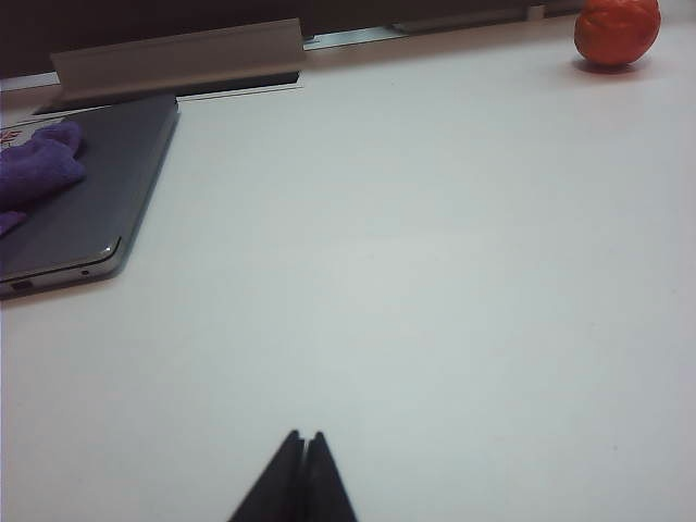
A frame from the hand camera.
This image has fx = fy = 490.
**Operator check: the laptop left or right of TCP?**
left

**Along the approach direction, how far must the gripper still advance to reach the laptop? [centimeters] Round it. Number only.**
25

